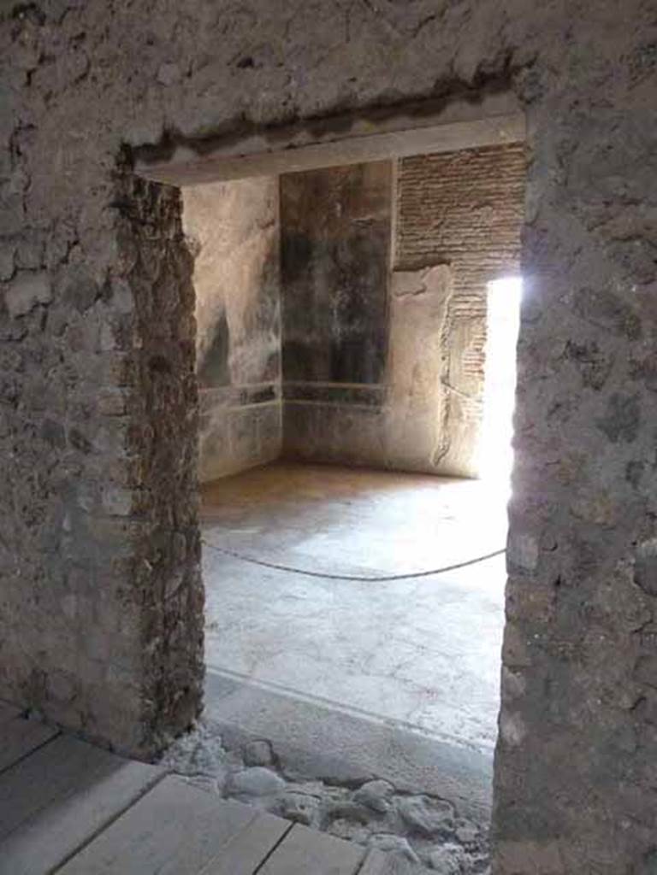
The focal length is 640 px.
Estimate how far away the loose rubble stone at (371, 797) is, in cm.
185.7
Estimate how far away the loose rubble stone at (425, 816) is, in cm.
178.5
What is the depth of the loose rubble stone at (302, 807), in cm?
180.6
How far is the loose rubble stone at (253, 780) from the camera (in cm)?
190.5
